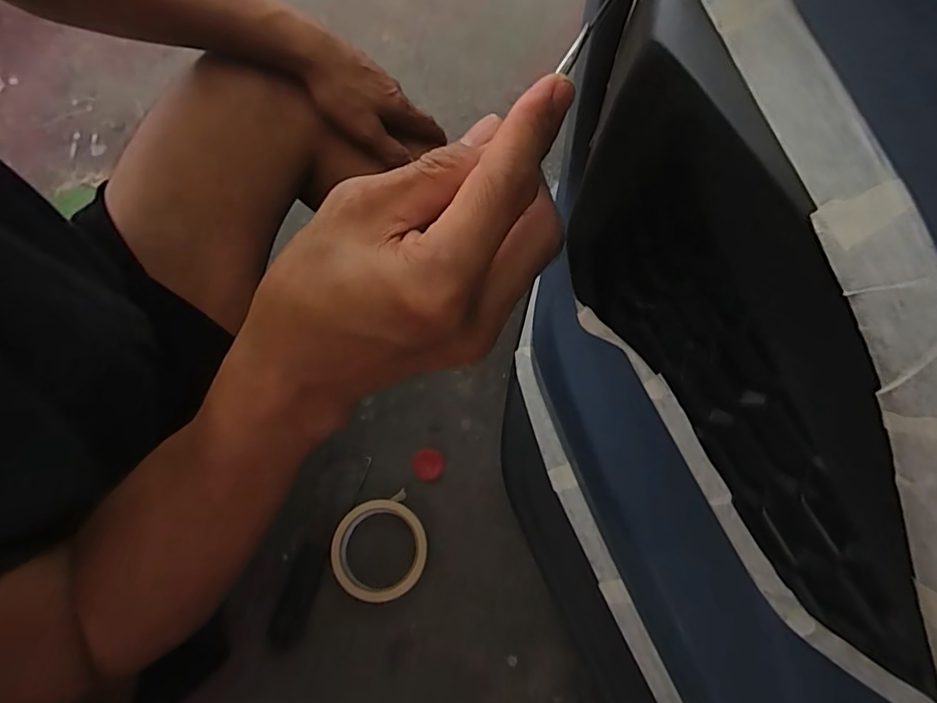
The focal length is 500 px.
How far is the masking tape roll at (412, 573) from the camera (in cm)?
53.0
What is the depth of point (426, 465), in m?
0.559
